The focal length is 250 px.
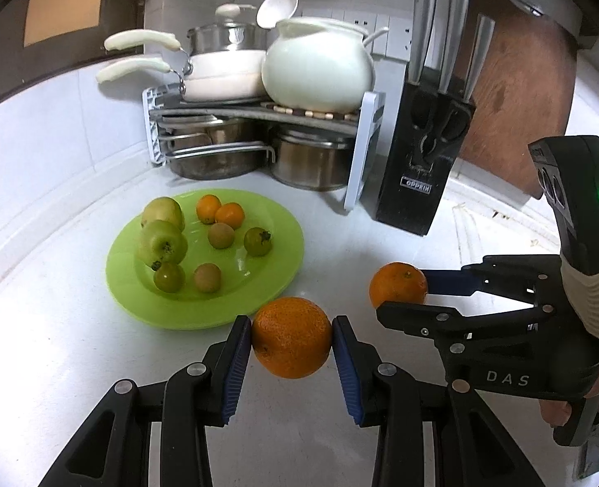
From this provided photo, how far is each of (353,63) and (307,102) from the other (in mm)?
79

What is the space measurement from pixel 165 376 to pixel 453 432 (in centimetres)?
19.1

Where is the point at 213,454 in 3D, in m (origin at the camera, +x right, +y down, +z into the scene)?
(-0.057, 0.140, 0.117)

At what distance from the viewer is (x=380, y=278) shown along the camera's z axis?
163 mm

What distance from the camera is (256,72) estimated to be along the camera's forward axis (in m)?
0.327

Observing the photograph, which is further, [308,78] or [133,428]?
[308,78]

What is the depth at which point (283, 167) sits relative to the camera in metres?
0.389

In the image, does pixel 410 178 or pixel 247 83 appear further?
pixel 247 83

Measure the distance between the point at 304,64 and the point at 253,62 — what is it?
13.2cm

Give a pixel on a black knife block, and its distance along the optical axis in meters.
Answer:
(417, 176), 0.296 meters

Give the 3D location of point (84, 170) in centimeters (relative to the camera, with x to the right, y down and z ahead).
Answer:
(-37.4, -13.5, 31.0)

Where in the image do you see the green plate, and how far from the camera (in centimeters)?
[269,287], 21.9 centimeters

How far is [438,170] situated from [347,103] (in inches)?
5.62

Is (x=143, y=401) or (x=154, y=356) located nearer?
(x=143, y=401)

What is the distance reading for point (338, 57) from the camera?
0.772 ft

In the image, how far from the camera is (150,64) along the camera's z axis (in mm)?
279

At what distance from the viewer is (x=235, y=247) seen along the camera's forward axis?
0.895ft

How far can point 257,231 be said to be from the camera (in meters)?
0.254

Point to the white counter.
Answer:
(47, 369)

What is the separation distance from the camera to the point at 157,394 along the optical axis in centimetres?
6.3

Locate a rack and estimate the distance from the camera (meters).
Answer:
(253, 114), 0.304 meters
